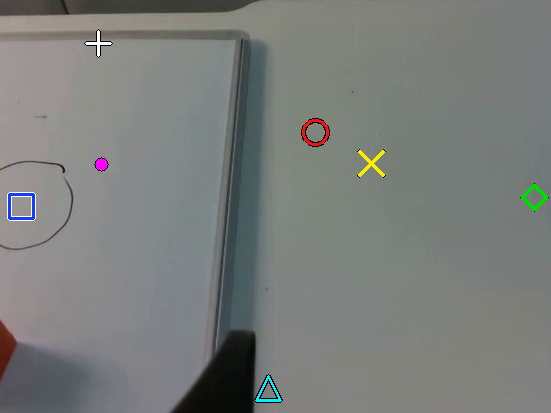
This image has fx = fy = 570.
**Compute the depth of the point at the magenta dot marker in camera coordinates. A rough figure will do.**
0.53 m

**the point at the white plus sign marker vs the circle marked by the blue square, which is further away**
the point at the white plus sign marker

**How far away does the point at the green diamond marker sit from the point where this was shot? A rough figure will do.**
0.49 m

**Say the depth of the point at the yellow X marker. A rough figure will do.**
0.53 m

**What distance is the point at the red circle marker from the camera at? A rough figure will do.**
0.56 m

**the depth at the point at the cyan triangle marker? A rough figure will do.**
0.39 m

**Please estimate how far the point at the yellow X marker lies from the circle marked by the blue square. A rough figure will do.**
0.31 m

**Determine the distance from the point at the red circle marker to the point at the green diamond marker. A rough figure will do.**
0.21 m

